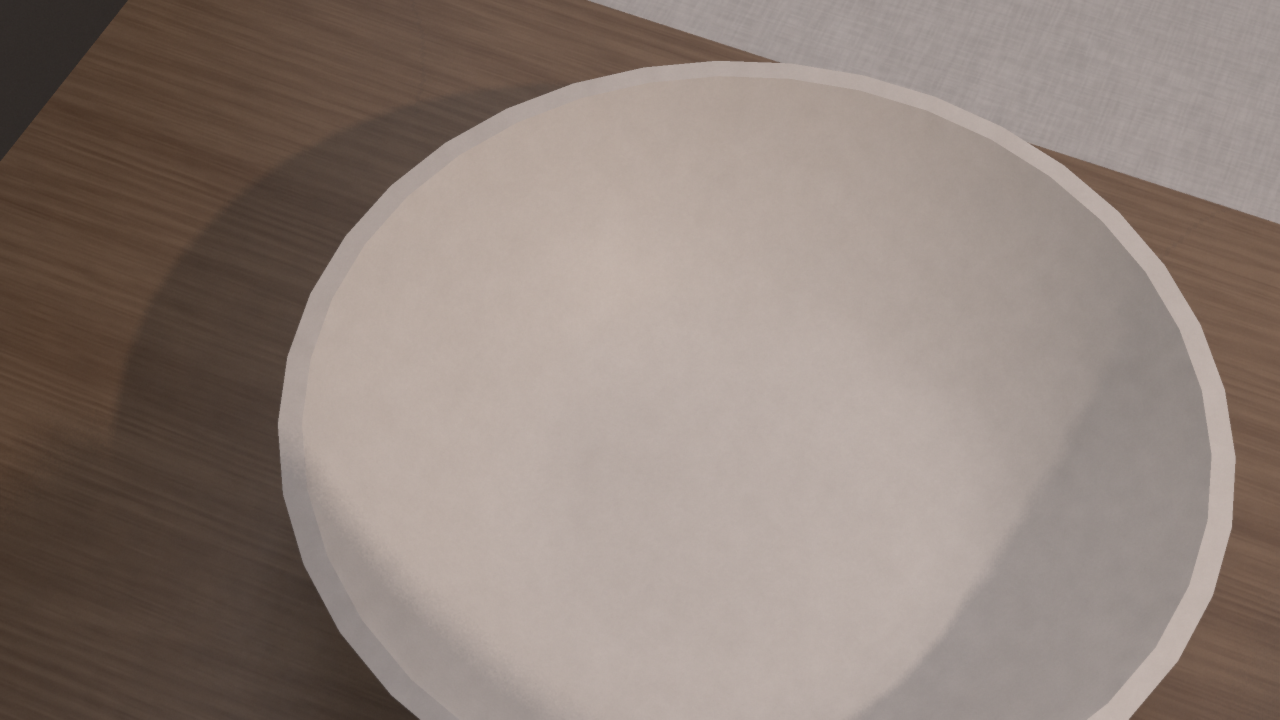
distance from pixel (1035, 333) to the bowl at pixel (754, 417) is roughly 4.1 cm
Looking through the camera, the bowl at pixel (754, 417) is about 32.5 cm away.
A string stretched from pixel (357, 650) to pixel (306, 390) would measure 3.8 cm.
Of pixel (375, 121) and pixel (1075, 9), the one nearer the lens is pixel (375, 121).
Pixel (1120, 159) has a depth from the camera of 159.5 cm.
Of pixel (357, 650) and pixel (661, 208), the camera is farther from pixel (661, 208).
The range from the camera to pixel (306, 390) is 29.1 cm.
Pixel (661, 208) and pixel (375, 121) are 5.6 cm apart.
